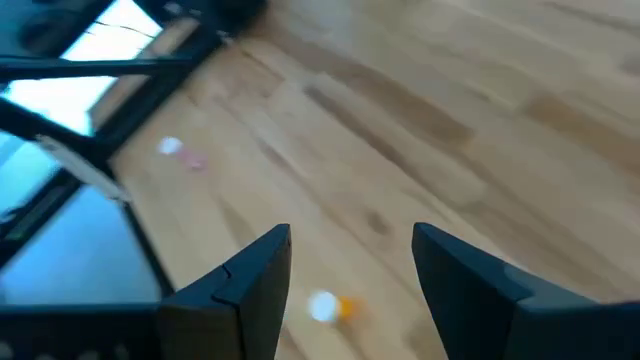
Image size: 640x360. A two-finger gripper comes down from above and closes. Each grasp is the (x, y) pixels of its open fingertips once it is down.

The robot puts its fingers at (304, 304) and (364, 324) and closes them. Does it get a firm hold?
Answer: Yes

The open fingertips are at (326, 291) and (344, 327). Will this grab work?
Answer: Yes

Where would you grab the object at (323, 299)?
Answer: [[333, 285], [334, 331]]

